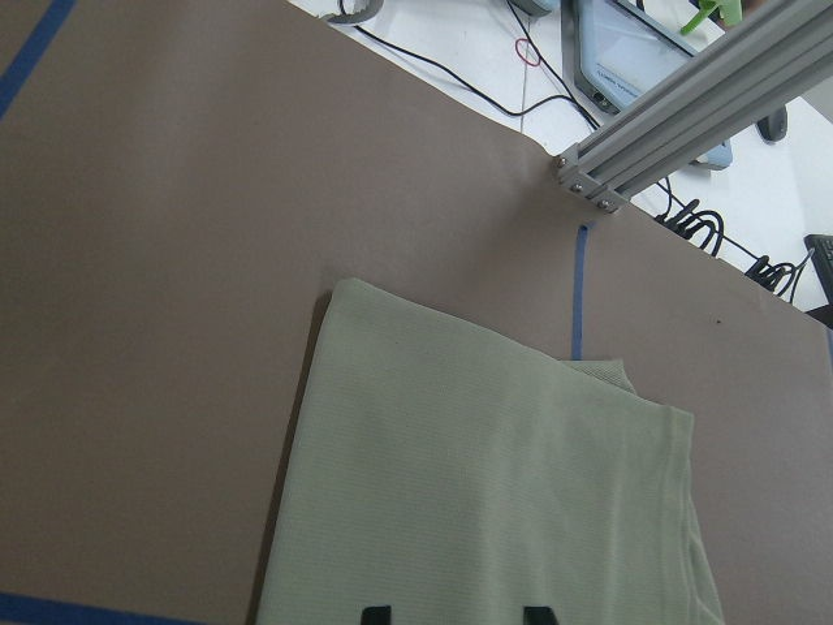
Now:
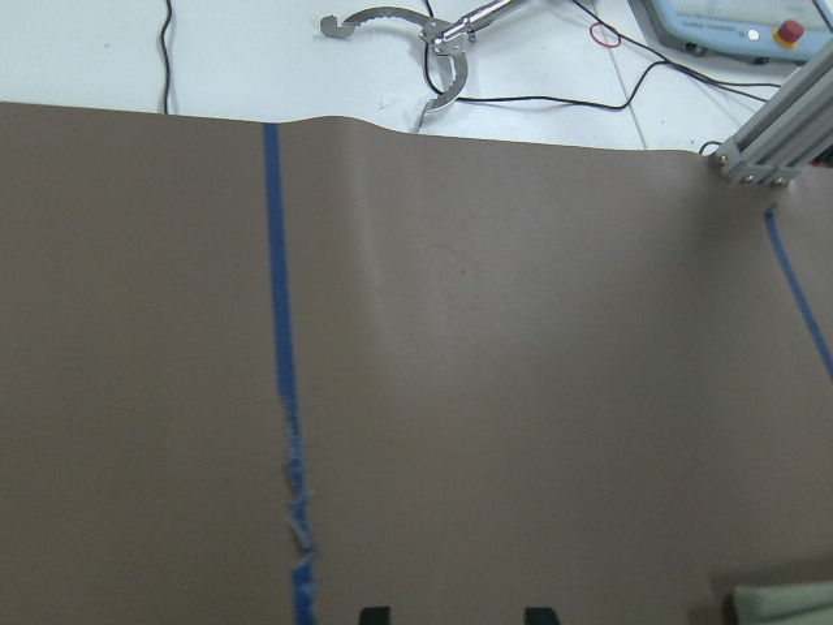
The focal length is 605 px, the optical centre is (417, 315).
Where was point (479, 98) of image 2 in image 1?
[383, 40]
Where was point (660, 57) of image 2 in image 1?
[568, 93]
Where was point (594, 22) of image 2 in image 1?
[523, 37]
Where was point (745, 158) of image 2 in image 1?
[579, 163]
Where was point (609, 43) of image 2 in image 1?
[528, 60]
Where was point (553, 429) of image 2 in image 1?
[279, 297]
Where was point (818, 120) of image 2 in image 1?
[646, 145]
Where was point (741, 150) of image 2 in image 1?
[579, 156]
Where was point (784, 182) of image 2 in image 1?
[609, 208]
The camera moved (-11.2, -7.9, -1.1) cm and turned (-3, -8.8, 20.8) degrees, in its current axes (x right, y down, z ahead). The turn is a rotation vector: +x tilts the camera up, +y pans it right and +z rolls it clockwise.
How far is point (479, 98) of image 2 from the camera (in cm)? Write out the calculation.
In image 1: (383, 40)
Lens distortion: small
Corrected for the turn = (383, 40) rotated by (3, 8.8, -20.8) degrees = (371, 18)
Parallax in x = 371 - 479 = -108 px
Pixels from centre = 371 - 417 = -46 px
Depth = (focal length × move right - pixels from centre × move ahead) / parallax = (605 × (-11.2) - (-46) × (-1.1)) / (-108) = (-6776 - 50.6) / (-108) = -6826.6 / (-108) = 63.2 cm
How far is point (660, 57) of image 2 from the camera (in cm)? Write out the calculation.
In image 1: (568, 93)
Lens distortion: small
Corrected for the turn = (568, 93) rotated by (3, 8.8, -20.8) degrees = (571, -13)
Parallax in x = 571 - 660 = -89 px
Pixels from centre = 571 - 417 = 154 px
Depth = (focal length × move right - pixels from centre × move ahead) / parallax = (605 × (-11.2) - 154 × (-1.1)) / (-89) = (-6776 - (-169.4)) / (-89) = -6606.6 / (-89) = 74.2 cm
